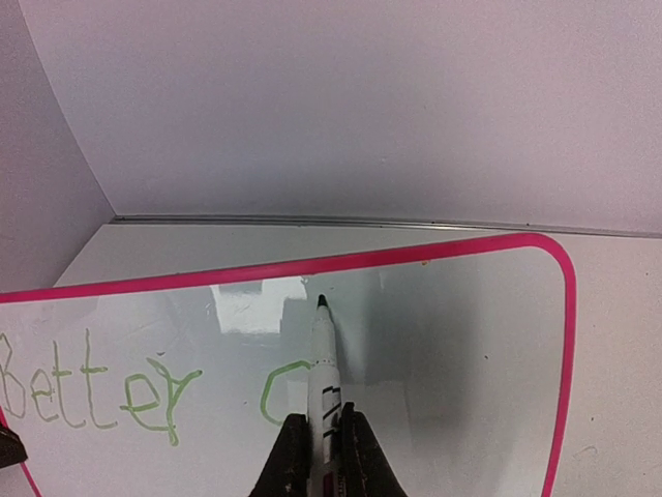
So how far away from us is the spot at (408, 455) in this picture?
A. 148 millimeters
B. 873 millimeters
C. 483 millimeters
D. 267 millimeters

A. 148 millimeters

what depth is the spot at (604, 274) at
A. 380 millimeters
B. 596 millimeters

A. 380 millimeters

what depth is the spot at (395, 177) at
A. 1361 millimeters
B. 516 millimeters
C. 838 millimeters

B. 516 millimeters

